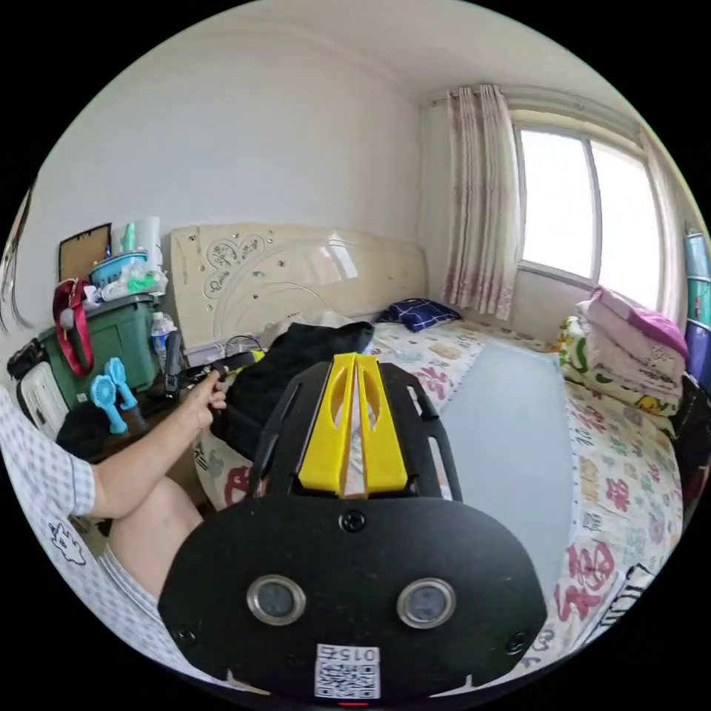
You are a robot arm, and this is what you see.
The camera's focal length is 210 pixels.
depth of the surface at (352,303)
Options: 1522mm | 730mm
1522mm
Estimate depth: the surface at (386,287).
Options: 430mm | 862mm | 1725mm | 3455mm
1725mm
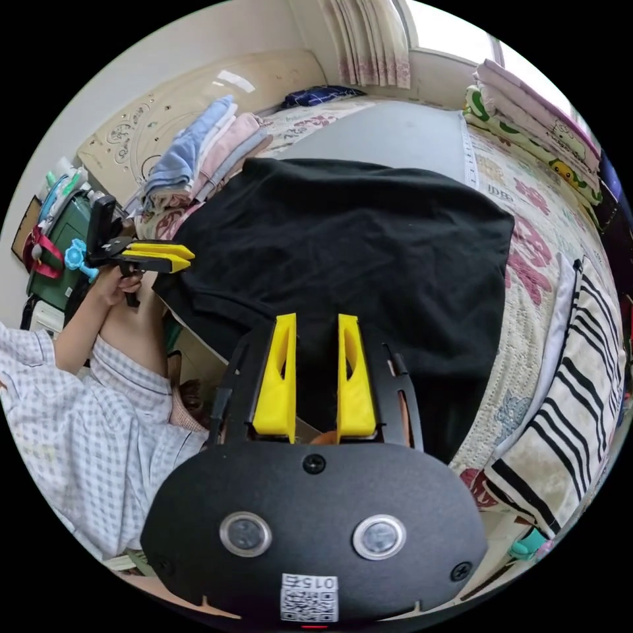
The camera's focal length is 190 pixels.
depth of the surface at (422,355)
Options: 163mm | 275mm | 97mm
163mm
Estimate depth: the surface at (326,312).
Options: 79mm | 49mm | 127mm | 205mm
205mm
